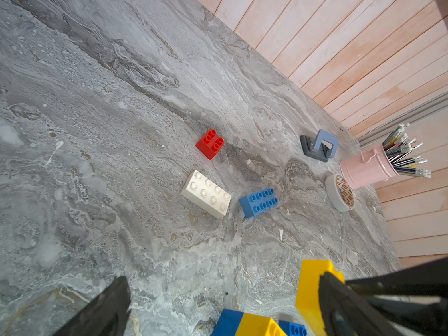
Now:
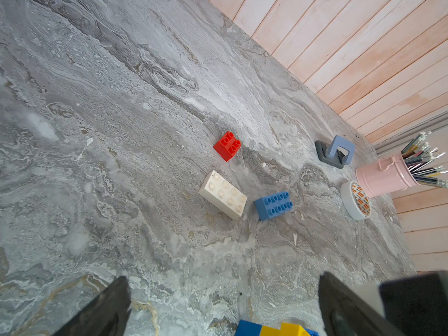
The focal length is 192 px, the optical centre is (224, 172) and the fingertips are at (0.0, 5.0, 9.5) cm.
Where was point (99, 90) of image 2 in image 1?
[69, 89]
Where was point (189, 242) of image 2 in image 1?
[171, 245]
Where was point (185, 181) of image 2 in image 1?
[166, 182]
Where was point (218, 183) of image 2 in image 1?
[200, 183]
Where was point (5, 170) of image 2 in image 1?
out of view
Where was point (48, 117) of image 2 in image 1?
[10, 119]
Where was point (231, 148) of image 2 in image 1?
[214, 146]
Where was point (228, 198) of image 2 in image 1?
[211, 197]
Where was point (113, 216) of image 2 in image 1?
[87, 223]
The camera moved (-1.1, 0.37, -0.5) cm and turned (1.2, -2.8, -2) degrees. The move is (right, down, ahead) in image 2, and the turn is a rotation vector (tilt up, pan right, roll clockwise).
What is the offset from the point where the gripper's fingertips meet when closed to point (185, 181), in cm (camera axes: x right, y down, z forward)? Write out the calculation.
In image 1: (166, 182)
Lens distortion: small
With the camera's turn undone = (166, 182) rotated by (-1.2, 2.8, 2) degrees = (176, 184)
Parallax in x = 176 - 185 = -9 px, too small to triangulate
Depth by eye: about 25.5 cm
Right of the camera = (x - centre x) * depth / focal length = (185 - 224) * 25.5 / 192 = -5.2 cm
Down from the camera = (y - centre y) * depth / focal length = (181 - 172) * 25.5 / 192 = 1.2 cm
From the fingertips = (right, down, depth) - fingertips = (-5.2, 1.2, 25.5) - (0.0, 5.0, 9.5) = (-5.2, -3.8, 16.0) cm
If I closed now, would that point be between the fingertips? no
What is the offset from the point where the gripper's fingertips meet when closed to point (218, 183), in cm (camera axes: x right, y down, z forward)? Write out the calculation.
In image 1: (200, 183)
Lens distortion: small
With the camera's turn undone = (200, 183) rotated by (-1.2, 2.8, 2) degrees = (209, 186)
Parallax in x = 209 - 218 = -9 px, too small to triangulate
Depth by eye: about 25.9 cm
Right of the camera = (x - centre x) * depth / focal length = (218 - 224) * 25.9 / 192 = -0.8 cm
Down from the camera = (y - centre y) * depth / focal length = (183 - 172) * 25.9 / 192 = 1.5 cm
From the fingertips = (right, down, depth) - fingertips = (-0.8, 1.5, 25.9) - (0.0, 5.0, 9.5) = (-0.8, -3.5, 16.4) cm
If I closed now, would that point be between the fingertips? no
